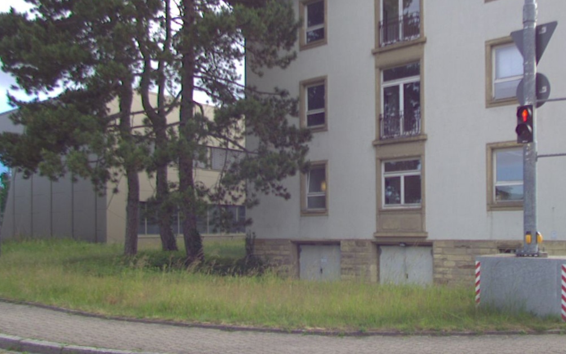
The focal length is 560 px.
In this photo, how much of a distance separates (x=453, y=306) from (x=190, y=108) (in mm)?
12680

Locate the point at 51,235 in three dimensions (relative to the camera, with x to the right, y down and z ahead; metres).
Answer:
(-15.33, 3.87, 38.87)

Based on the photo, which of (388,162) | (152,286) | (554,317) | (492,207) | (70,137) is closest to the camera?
(554,317)

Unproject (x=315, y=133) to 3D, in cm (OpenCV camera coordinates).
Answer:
(140, -175, 2389)

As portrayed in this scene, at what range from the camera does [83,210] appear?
119 ft

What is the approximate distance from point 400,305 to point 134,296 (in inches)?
192

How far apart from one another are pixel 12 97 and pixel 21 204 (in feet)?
80.4

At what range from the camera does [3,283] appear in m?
14.5

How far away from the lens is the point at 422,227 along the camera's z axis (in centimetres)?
2019

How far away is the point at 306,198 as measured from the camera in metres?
24.2

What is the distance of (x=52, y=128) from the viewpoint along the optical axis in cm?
1808

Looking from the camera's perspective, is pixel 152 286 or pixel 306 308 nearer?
pixel 306 308

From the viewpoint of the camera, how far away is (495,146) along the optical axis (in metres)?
18.5

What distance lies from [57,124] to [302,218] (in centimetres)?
1038

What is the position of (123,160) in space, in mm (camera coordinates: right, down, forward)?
(-4787, -444, 17569)

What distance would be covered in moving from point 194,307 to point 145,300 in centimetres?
108

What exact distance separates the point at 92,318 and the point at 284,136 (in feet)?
39.2

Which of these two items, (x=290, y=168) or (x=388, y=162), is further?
(x=388, y=162)

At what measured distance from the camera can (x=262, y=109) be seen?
19103 millimetres

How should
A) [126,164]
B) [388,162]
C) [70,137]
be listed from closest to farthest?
[126,164], [70,137], [388,162]

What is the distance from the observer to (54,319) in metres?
9.82

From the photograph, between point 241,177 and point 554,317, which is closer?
point 554,317

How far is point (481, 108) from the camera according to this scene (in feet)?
62.3
